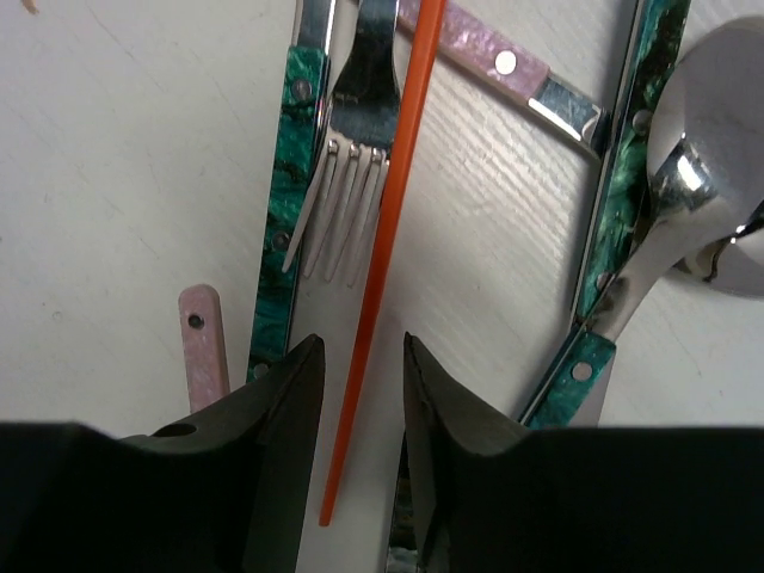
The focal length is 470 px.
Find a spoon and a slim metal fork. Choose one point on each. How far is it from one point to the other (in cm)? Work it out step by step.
Spoon: at (707, 128), depth ~ 12.4 cm
Slim metal fork: at (349, 179), depth ~ 15.2 cm
Gap across the image ~ 9.8 cm
Depth gap = 15.2 - 12.4 = 2.8 cm
Straight-line distance = sqrt(gap across the image**2 + depth gap**2) = sqrt(9.8**2 + 2.8**2) = 10.2 cm
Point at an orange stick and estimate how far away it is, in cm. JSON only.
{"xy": [423, 44], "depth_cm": 13.4}
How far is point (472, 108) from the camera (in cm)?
14.6
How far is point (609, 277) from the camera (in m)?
0.141
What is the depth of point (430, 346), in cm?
16.1
